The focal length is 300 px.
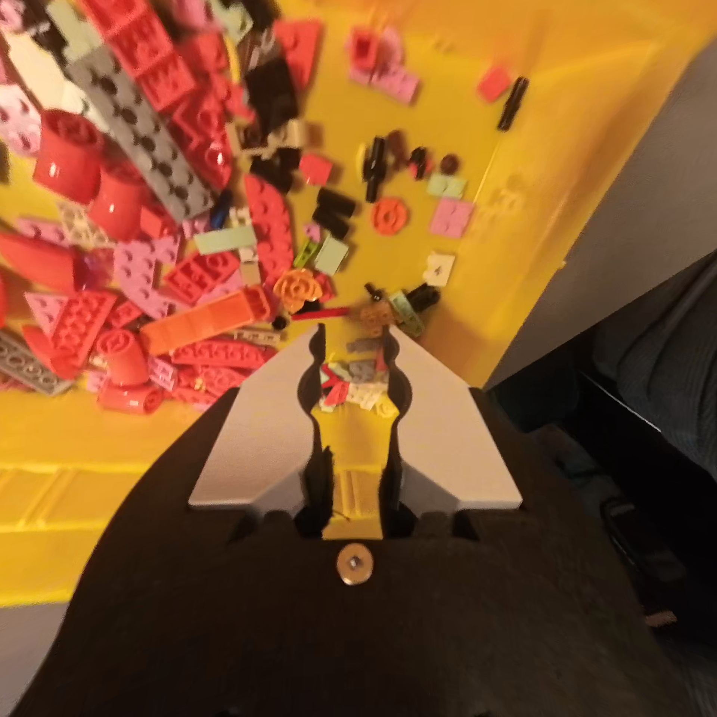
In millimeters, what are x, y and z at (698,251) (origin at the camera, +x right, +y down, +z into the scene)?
(200, -63, 177)

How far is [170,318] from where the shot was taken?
0.476 feet

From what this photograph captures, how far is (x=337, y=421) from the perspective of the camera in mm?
205

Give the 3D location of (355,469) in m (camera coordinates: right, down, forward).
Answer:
(-0.002, 0.067, 0.182)

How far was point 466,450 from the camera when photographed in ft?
0.244

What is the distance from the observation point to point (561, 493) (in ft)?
0.214

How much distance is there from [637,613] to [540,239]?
0.107 meters

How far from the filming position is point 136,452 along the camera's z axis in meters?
0.158

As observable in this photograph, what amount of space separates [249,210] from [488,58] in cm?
10.5

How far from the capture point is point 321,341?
0.123 m

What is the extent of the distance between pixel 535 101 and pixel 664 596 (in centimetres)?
107.7

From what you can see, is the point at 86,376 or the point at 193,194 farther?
the point at 86,376

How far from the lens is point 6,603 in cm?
11.2

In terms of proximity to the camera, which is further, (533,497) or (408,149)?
(408,149)

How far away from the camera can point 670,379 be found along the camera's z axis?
10.42 inches

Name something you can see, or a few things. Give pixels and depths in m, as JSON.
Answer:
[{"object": "long orange brick", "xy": [201, 324], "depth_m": 0.146}, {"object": "yellow bin", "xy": [504, 271], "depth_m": 0.125}, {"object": "grey holed beam", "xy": [143, 139], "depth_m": 0.103}, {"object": "thin red bar", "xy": [322, 312], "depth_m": 0.162}]

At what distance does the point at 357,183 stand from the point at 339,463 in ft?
0.490

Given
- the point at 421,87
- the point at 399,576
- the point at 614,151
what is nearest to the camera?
the point at 399,576
